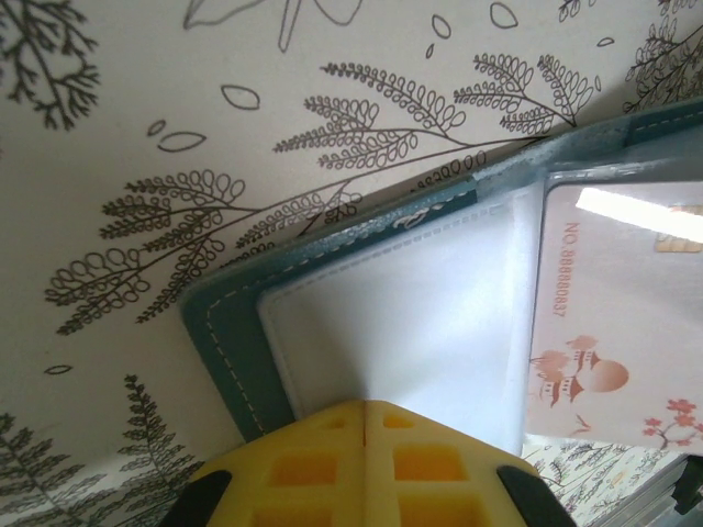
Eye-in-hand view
Which is farther from the spot the photo was taken from, pixel (570,499) or the leaf-printed bench located at (166,121)? Pixel (570,499)
Checking: how far is the pale pink credit card located at (615,318) from my camera right now? I need it in m. Approximately 0.104 m
Depth to pixel (301,251), please. I need it in m. Approximately 0.073 m
how far apart the pale pink credit card located at (615,318) and the leaf-printed bench located at (166,121)
I need it in m. Approximately 0.106 m
Could you check which is nearer to the camera, pixel (499,223) or pixel (111,334)? Pixel (111,334)
What's the distance between pixel (179,177) and pixel (499,223)? I need it in m. Approximately 0.063 m
Next: pixel (656,490) or pixel (179,177), which is closer to the camera? Pixel (179,177)
distance from camera to pixel (688,199)? I need it in m. Approximately 0.085 m
